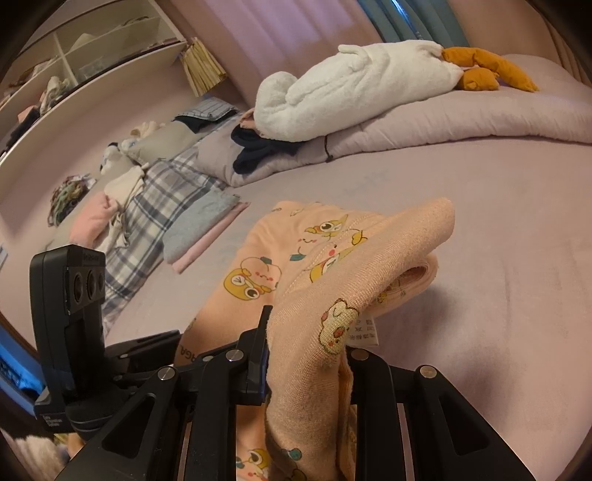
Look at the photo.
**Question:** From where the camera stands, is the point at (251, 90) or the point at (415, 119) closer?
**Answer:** That would be the point at (415, 119).

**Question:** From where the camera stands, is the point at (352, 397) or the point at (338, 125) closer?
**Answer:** That would be the point at (352, 397).

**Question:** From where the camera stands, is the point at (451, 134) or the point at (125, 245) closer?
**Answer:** That would be the point at (451, 134).

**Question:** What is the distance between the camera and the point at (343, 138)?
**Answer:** Close to 469 mm.

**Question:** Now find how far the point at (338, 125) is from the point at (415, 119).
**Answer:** About 170 mm, straight-line.

